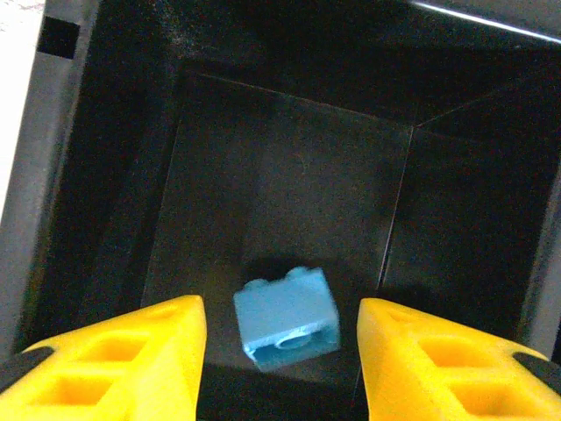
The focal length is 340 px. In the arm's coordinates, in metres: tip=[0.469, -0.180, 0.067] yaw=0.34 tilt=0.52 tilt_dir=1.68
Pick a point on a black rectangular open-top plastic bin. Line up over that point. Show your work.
Black rectangular open-top plastic bin: pixel (211, 146)
Where the gripper would land: (274, 295)
Error right in the picture ≈ -0.024 m
Error up in the picture ≈ 0.054 m
Picture right, in the arm's axes = (cos(yaw), sin(yaw)) = (cos(0.34), sin(0.34)) = (0.943, 0.333)
Picture up, in the arm's axes = (-sin(yaw), cos(yaw)) = (-0.333, 0.943)
Move = error right × picture right + error up × picture up = -0.024 × (0.943, 0.333) + 0.054 × (-0.333, 0.943) = (-0.041, 0.043) m
New position = tip + move = (0.469, -0.180) + (-0.041, 0.043) = (0.428, -0.137) m
Distance to move = √((-0.041)² + 0.043²) = 0.059 m
Lined up already (within 0.02 m)? 0.059 ≥ 0.02, so no
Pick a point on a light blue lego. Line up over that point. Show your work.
Light blue lego: pixel (287, 316)
Where the gripper would land: (274, 295)
Error right in the picture ≈ 0.003 m
Error up in the picture ≈ -0.005 m
Picture right, in the arm's axes = (cos(yaw), sin(yaw)) = (cos(0.34), sin(0.34)) = (0.943, 0.333)
Picture up, in the arm's axes = (-sin(yaw), cos(yaw)) = (-0.333, 0.943)
Move = error right × picture right + error up × picture up = 0.003 × (0.943, 0.333) + (-0.005) × (-0.333, 0.943) = (0.004, -0.004) m
New position = tip + move = (0.469, -0.180) + (0.004, -0.004) = (0.473, -0.184) m
Distance to move = √(0.004² + (-0.004)²) = 0.006 m
Lined up already (within 0.02 m)? 0.006 < 0.02, so yes
